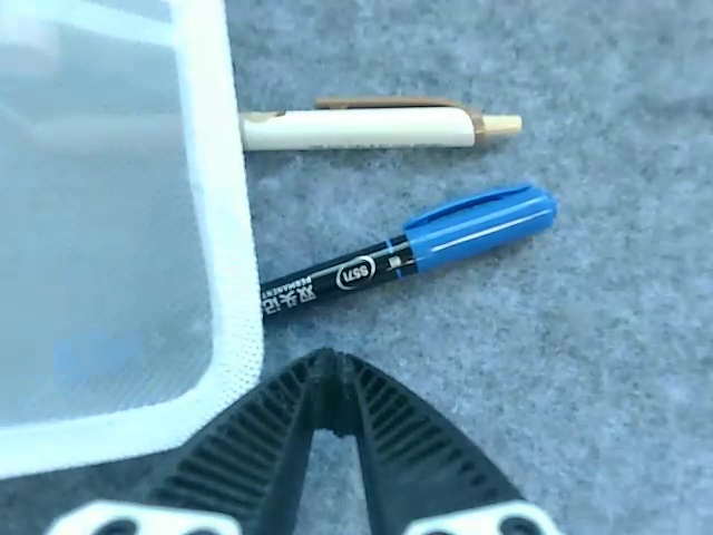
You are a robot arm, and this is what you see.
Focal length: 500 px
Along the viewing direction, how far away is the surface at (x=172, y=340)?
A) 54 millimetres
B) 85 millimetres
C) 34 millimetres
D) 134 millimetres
D) 134 millimetres
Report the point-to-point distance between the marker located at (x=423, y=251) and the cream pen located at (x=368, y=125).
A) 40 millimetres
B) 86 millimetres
A) 40 millimetres
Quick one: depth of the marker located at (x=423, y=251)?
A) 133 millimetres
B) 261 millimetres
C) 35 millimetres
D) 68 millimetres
A) 133 millimetres
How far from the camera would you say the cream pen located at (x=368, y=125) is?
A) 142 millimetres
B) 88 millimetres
A) 142 millimetres
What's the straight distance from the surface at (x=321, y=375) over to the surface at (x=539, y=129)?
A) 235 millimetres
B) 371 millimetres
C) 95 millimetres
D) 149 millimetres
C) 95 millimetres
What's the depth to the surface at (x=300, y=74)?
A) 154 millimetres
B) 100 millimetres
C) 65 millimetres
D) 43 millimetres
A) 154 millimetres
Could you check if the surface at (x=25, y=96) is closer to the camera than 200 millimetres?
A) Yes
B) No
A) Yes
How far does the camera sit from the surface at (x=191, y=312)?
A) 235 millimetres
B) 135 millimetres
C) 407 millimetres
B) 135 millimetres
